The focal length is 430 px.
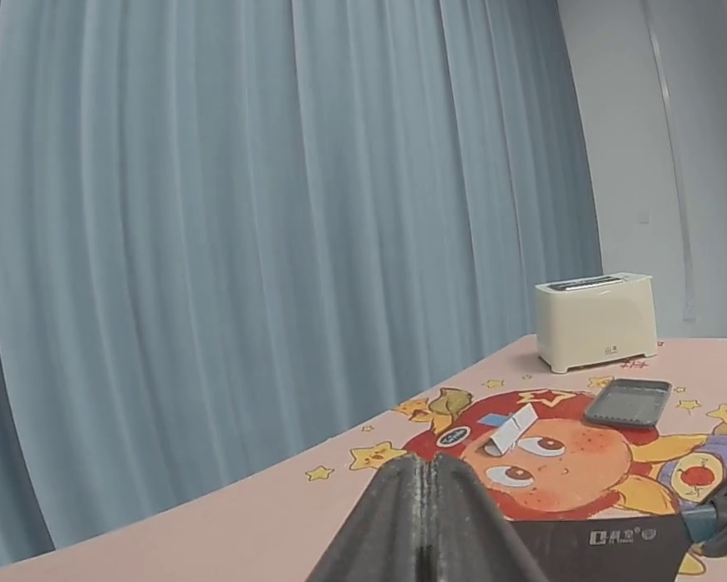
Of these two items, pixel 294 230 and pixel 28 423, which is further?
pixel 294 230

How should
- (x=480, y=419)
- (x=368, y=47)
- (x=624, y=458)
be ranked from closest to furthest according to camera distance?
(x=624, y=458)
(x=480, y=419)
(x=368, y=47)

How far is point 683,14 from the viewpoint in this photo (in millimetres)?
2017

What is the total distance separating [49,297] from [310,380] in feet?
2.33

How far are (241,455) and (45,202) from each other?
765 mm

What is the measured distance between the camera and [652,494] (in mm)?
380

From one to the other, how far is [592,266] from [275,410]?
2.40 metres

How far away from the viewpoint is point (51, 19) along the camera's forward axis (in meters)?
0.76

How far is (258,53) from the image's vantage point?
44.27 inches

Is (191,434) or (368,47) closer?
(191,434)

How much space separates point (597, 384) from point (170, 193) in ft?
3.26

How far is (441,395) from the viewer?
0.79 metres

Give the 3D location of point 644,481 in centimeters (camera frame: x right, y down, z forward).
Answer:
(30.4, 22.1, 40.7)

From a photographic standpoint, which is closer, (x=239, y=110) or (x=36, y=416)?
(x=36, y=416)

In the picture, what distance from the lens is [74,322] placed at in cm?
84.7

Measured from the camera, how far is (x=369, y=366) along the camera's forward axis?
141.9cm

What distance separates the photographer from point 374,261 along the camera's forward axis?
4.629ft

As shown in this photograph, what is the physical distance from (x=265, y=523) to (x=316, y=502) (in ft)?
0.21

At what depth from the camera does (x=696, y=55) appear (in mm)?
2030

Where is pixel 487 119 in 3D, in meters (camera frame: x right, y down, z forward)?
(0.576, -0.800, 1.880)

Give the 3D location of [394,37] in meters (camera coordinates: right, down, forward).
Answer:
(0.100, -0.958, 1.473)

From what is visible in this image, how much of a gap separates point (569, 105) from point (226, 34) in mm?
2424

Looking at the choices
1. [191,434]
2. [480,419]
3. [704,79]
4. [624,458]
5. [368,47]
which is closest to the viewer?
[624,458]
